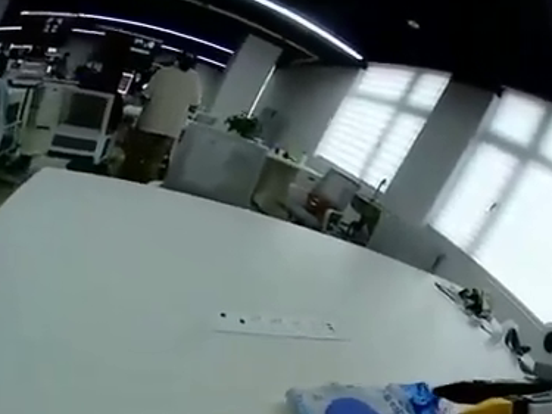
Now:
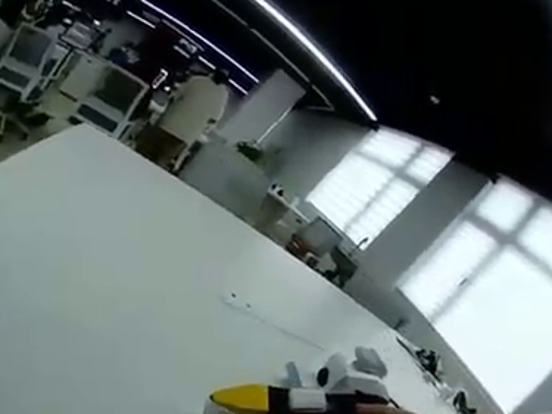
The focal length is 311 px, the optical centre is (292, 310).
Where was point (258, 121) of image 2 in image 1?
[244, 89]
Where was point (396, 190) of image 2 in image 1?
[403, 125]
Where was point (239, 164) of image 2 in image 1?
[231, 142]
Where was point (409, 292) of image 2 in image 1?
[441, 227]
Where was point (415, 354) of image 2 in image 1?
[458, 296]
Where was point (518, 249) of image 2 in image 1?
[542, 163]
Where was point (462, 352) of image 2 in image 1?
[507, 281]
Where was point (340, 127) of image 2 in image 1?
[329, 74]
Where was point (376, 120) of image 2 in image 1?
[362, 58]
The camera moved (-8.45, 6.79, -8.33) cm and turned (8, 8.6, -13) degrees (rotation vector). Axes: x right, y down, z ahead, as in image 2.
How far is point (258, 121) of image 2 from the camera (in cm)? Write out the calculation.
Same point in image 1: (244, 89)
Lens distortion: too large to triangulate
Estimated depth ~ 518.4 cm
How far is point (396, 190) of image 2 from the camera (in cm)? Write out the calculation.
Same point in image 1: (403, 125)
Lens distortion: too large to triangulate
Estimated depth ~ 355.0 cm
